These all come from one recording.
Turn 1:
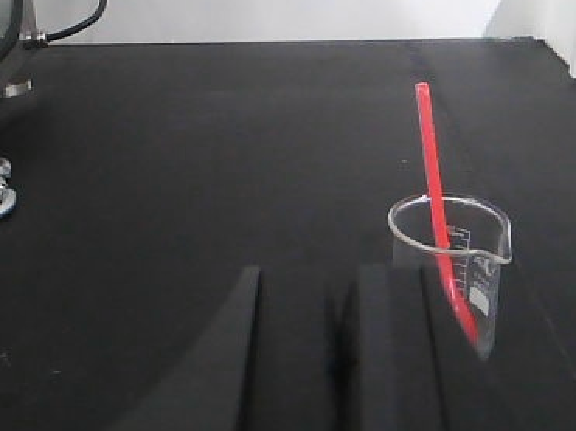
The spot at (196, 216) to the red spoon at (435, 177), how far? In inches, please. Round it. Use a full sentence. The spot at (196, 216) and the red spoon at (435, 177) are 8 inches apart.
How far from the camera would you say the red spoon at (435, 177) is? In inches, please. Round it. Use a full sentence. The red spoon at (435, 177) lies at roughly 16 inches from the camera.
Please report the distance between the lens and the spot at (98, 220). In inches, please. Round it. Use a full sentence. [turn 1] The distance from the camera to the spot at (98, 220) comes out to 21 inches.
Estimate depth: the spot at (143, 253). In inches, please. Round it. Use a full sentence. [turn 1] Looking through the camera, the spot at (143, 253) is about 20 inches away.
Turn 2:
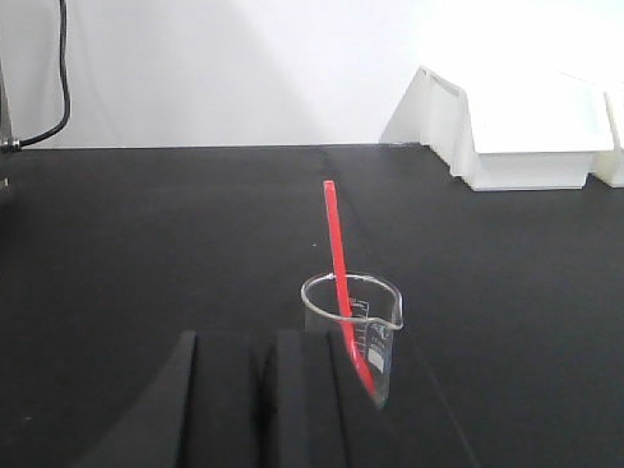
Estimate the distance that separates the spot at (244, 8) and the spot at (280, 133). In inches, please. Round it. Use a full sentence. distance from the spot at (244, 8) to the spot at (280, 133) is roughly 7 inches
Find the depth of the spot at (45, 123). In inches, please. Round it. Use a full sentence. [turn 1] The depth of the spot at (45, 123) is 27 inches.
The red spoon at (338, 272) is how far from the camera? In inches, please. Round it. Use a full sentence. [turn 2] The depth of the red spoon at (338, 272) is 16 inches.
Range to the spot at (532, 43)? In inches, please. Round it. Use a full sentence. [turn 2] The spot at (532, 43) appears at a camera distance of 36 inches.
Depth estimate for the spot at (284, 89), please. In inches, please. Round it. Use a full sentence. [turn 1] Measured from the camera, the spot at (284, 89) is 30 inches away.
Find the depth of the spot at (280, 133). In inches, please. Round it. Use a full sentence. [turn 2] The scene depth at the spot at (280, 133) is 36 inches.
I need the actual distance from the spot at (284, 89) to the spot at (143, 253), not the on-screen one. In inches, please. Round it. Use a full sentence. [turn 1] The spot at (143, 253) lies at a distance from the spot at (284, 89) of about 12 inches.
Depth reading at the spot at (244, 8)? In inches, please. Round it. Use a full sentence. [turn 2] From the lens, the spot at (244, 8) is about 33 inches away.
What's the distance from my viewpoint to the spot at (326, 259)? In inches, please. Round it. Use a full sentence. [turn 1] The spot at (326, 259) sits 19 inches from the camera.
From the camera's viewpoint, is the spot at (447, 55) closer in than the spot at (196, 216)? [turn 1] no
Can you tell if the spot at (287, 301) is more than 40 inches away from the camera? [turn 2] no
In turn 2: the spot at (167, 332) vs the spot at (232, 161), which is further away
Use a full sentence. When the spot at (167, 332) and the spot at (232, 161) are compared by camera distance, the farther is the spot at (232, 161).
